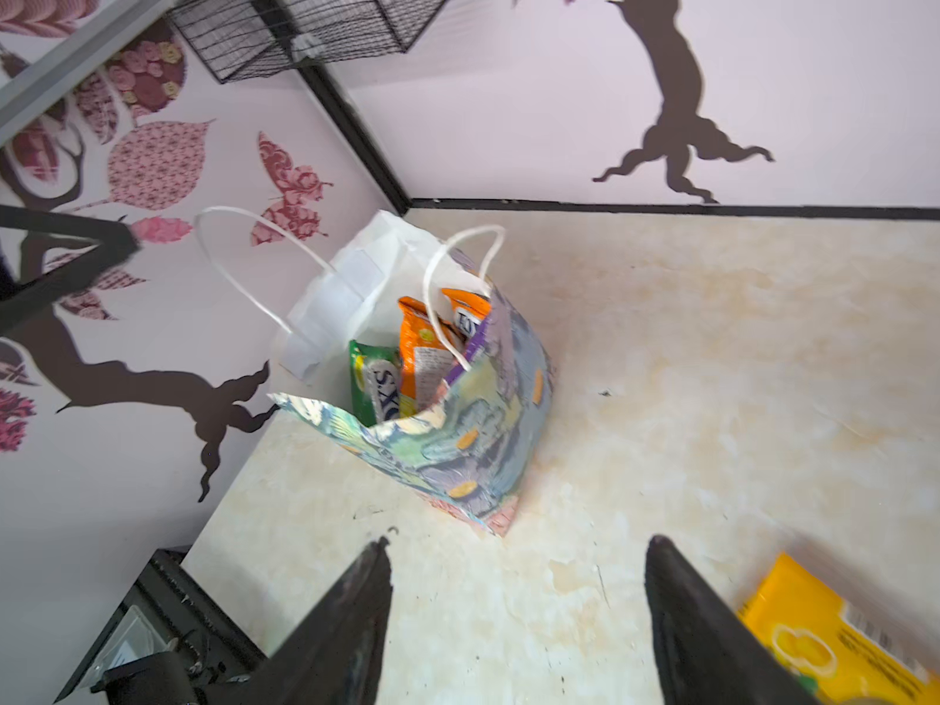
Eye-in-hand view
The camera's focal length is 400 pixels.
<question>A graduated filter darkens the photo progressively toward its bottom edge. Which of the large yellow snack packet at (x=822, y=640) or the green packet at (x=376, y=368) gets darkened more?</question>
<answer>The large yellow snack packet.</answer>
<question>If a right-to-left scan line sweeps across the photo, does it pass the gripper after or before the orange packet at (x=427, y=361)?</question>
<answer>Before.</answer>
<question>If you faced the camera, which of your ears, right or left, would be nearer to the large yellow snack packet at (x=822, y=640)?</question>
<answer>Left.</answer>
<question>If the large yellow snack packet at (x=822, y=640) and the green packet at (x=376, y=368) were swept leftward together in the camera's view, which of the large yellow snack packet at (x=822, y=640) or the green packet at (x=376, y=368) would be at the back, liable to be bumped from behind?</question>
<answer>The large yellow snack packet.</answer>
